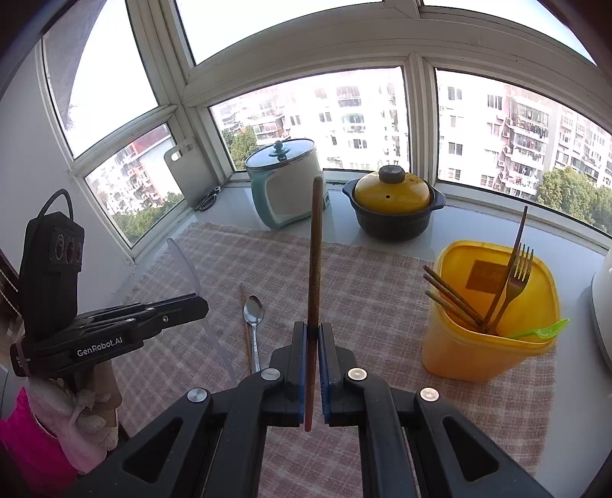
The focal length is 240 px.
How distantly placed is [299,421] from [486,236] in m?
0.497

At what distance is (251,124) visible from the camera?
634mm

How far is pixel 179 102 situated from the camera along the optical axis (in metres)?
0.562

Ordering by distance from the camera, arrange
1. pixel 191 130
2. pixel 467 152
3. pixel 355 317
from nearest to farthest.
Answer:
1. pixel 355 317
2. pixel 467 152
3. pixel 191 130

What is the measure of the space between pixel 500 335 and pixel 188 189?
920 mm

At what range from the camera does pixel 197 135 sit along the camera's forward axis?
665 mm

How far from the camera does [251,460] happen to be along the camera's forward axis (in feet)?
0.142

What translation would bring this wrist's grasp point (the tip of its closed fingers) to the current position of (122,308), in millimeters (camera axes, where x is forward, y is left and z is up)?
(32, 168, -1)

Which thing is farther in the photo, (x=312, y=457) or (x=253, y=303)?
(x=253, y=303)

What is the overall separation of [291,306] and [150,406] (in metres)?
0.320

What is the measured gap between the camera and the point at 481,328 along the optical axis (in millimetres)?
211

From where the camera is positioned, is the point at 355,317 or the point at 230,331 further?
the point at 230,331

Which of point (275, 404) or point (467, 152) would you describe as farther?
point (467, 152)

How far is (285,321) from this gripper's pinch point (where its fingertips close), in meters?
0.241

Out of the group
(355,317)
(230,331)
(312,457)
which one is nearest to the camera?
(312,457)

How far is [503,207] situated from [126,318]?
2.206 ft

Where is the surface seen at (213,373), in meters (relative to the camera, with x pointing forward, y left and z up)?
(0.322, 0.149, -0.168)

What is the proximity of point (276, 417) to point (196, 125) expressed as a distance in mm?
869

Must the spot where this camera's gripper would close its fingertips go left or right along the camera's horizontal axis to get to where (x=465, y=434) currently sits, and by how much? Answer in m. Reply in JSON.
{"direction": "right", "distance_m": 0.047}

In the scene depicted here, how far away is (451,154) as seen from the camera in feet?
1.416

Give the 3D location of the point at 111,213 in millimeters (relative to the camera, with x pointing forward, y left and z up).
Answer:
(545, 631, 169)

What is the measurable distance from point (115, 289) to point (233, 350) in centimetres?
52.7

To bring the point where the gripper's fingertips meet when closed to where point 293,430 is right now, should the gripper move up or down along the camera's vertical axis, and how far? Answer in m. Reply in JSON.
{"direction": "down", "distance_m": 0.169}

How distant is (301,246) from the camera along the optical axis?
1.558ft

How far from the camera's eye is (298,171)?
1.495ft

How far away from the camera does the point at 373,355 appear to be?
0.961ft

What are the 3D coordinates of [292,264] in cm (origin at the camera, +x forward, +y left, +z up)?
(44.4, 3.1, 0.3)
